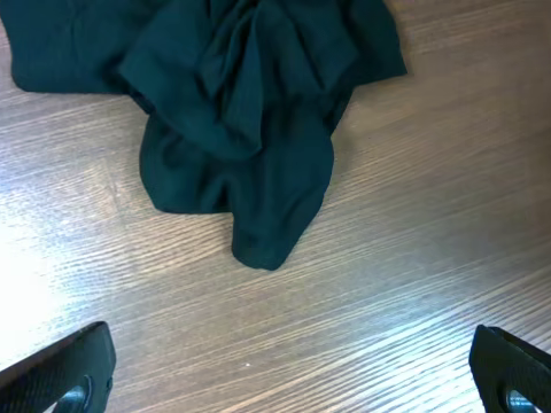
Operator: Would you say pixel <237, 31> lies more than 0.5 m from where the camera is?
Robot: no
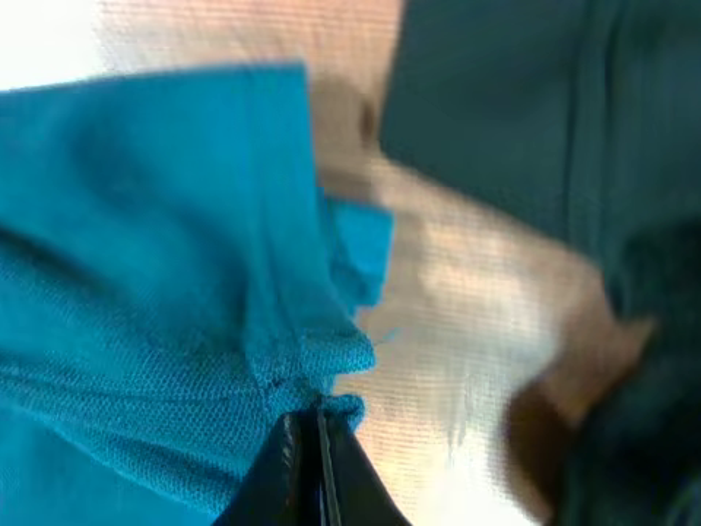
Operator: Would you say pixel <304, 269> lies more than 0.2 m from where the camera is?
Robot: no
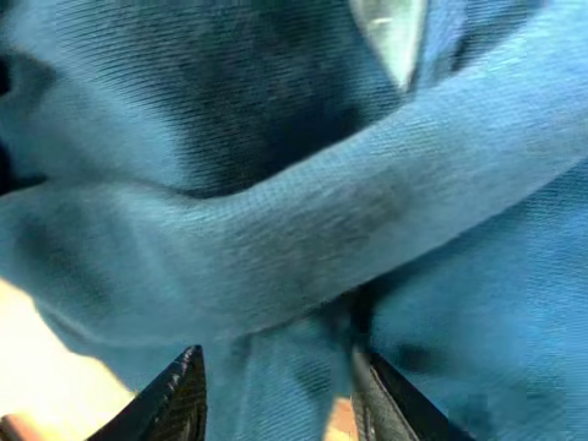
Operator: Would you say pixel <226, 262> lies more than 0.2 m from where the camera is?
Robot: no
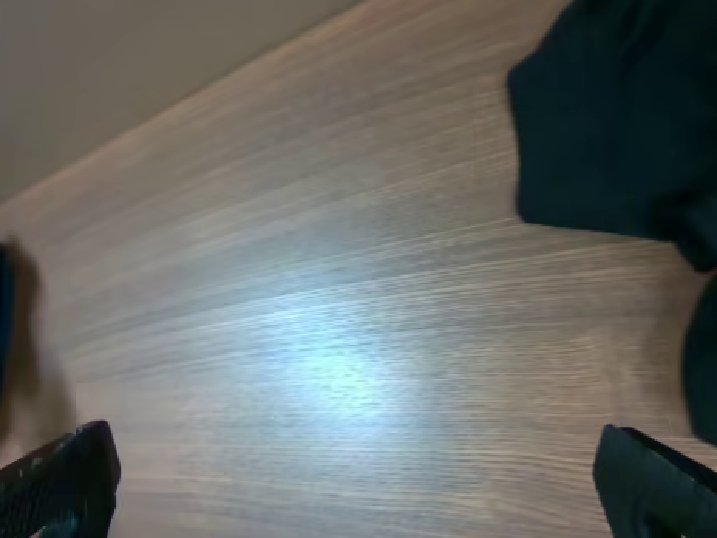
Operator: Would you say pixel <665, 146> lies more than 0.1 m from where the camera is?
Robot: yes
